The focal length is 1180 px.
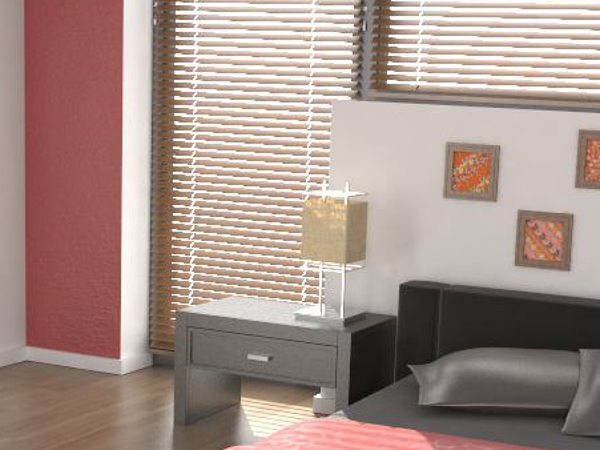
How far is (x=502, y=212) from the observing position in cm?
417

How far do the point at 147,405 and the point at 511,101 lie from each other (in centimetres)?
181

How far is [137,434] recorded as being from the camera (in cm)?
421

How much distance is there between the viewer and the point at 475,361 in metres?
3.51

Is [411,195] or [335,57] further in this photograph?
[335,57]

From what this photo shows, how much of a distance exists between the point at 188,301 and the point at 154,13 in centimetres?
122

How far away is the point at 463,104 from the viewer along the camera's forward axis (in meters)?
4.53

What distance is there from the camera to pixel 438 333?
4.12m

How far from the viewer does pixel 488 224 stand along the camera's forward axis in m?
4.20

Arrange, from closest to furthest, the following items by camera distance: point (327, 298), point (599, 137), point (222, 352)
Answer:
point (599, 137) → point (222, 352) → point (327, 298)

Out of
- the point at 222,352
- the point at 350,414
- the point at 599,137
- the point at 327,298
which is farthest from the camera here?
the point at 327,298

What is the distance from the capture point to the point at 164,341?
206 inches

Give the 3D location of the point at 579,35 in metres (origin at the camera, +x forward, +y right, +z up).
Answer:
(4.28, 1.02, 0.69)

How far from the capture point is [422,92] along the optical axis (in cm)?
460

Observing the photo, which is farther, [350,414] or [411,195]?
[411,195]

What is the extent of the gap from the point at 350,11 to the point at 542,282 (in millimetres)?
1354

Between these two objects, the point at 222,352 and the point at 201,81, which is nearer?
the point at 222,352

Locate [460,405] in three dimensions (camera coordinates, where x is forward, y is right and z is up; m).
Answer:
(3.36, 0.46, -0.52)

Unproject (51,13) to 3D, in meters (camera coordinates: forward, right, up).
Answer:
(5.13, -1.03, 0.87)

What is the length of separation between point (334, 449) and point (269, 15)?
2449 mm

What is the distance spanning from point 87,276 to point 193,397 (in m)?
1.03

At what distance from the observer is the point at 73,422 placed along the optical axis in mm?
4339

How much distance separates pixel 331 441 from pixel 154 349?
7.65 feet
